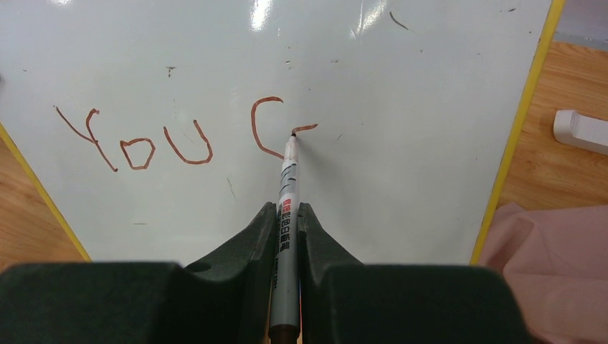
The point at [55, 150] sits 21.7 cm from the camera.
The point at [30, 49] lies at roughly 18.0 cm from the camera.
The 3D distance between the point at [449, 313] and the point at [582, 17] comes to 52.7 cm.
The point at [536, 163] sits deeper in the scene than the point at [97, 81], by 15.6 cm.
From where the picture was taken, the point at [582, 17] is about 38.2 cm away.
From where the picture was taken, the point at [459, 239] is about 24.4 cm away.
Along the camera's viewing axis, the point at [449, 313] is 3.1 cm out.
